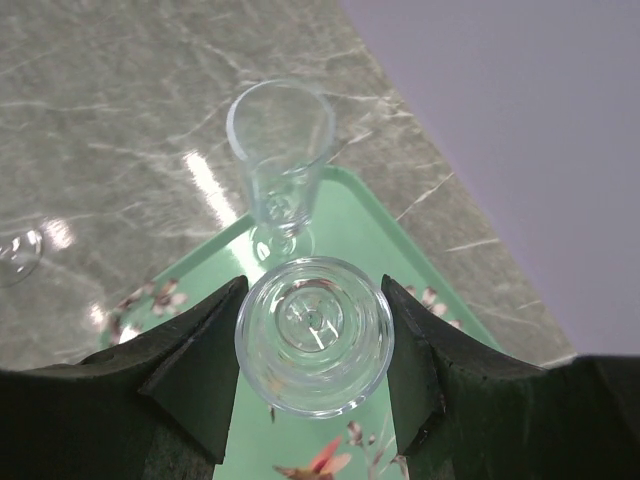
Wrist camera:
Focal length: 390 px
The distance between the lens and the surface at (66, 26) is 444mm.
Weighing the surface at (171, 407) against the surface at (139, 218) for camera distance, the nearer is the surface at (171, 407).
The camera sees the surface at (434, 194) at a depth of 450mm.
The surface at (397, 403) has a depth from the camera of 114mm.
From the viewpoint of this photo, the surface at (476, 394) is 53mm away.
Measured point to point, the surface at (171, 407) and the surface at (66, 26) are 530mm apart.
